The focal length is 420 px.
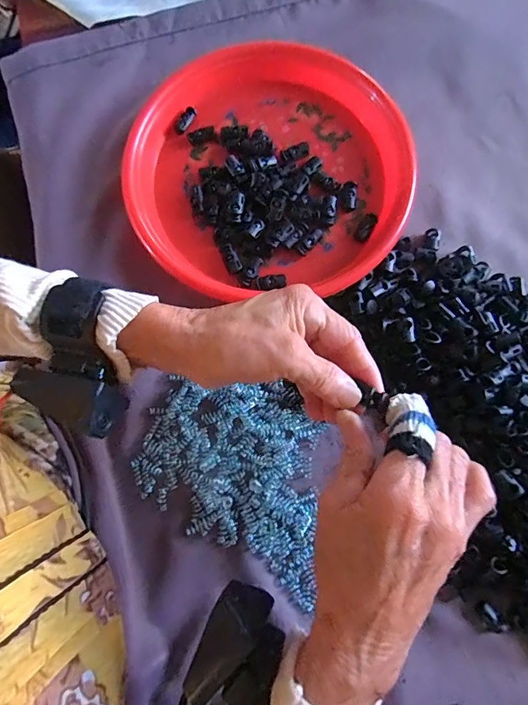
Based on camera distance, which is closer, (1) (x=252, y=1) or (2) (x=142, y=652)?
(2) (x=142, y=652)

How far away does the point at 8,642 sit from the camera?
22.4cm

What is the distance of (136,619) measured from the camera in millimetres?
337

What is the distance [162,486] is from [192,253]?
198 millimetres

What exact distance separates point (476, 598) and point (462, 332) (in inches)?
7.68

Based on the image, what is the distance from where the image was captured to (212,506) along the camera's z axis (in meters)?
0.345

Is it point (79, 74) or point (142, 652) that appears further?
point (79, 74)

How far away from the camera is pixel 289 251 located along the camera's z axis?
1.207ft

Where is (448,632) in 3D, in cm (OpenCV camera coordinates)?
(13.6, 20.5, 33.3)

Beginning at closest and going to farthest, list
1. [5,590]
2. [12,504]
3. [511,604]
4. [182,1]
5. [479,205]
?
[5,590], [12,504], [511,604], [479,205], [182,1]

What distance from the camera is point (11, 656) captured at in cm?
22.2

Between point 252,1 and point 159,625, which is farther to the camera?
point 252,1

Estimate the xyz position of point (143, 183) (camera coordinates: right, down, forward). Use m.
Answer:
(-0.111, -0.157, 0.375)

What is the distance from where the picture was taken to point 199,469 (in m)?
0.350

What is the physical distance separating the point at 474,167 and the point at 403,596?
366mm

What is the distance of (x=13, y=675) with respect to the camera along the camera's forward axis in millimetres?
220

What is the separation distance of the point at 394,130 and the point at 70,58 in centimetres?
33.9

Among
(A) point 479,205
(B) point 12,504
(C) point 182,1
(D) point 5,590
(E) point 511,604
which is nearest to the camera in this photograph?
(D) point 5,590

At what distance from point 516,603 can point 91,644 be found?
29.0cm

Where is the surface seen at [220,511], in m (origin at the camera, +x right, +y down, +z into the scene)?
(-0.034, 0.122, 0.345)

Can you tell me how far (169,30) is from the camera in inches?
16.17

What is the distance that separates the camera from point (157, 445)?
13.90 inches

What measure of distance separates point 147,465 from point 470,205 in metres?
0.367
